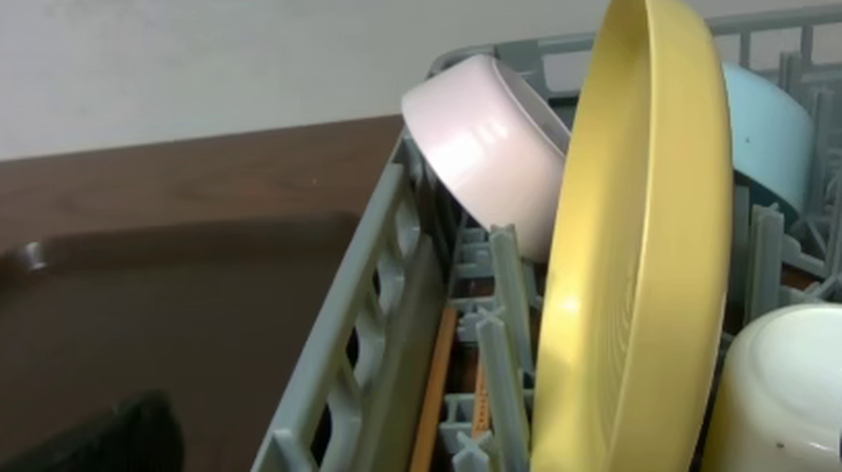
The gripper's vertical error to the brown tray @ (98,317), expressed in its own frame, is 171 millimetres down.
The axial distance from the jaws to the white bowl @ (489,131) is 225 millimetres.
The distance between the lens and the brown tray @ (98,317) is 419 millimetres.
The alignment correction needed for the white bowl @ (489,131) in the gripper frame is 6 millimetres to the left and 31 millimetres down.
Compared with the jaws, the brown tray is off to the left.
